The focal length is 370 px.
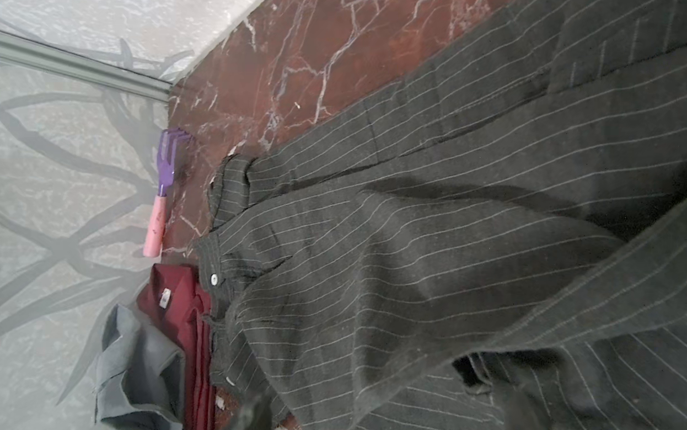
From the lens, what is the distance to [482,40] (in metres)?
0.232

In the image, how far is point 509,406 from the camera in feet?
0.287

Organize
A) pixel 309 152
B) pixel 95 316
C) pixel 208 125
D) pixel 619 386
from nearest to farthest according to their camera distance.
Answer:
pixel 619 386 → pixel 309 152 → pixel 208 125 → pixel 95 316

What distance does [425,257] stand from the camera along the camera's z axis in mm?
231

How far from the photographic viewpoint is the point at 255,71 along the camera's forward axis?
48.8cm

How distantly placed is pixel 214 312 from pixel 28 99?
0.491 m

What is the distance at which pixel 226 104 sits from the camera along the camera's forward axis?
0.542 metres

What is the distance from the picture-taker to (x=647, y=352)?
0.510 ft

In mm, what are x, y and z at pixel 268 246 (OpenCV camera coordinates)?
(-73, 29, 391)

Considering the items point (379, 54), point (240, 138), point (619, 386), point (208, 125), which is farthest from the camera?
point (208, 125)

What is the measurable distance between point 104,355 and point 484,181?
1.739ft

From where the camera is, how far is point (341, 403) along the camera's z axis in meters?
0.280

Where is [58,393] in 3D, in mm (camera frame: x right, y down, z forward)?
(-440, 259, 653)

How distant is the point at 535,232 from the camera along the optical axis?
0.179 metres

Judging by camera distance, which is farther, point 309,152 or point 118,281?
point 118,281

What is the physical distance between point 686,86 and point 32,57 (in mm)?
834

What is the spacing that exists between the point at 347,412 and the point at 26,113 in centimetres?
69.7

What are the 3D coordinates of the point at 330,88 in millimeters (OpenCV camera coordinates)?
(-11, -119, 372)

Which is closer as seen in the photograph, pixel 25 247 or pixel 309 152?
pixel 309 152

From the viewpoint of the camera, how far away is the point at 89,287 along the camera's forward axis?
0.689 meters

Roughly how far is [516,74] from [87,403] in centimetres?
78.2

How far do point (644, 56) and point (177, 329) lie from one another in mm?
562

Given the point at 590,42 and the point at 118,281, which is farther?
the point at 118,281
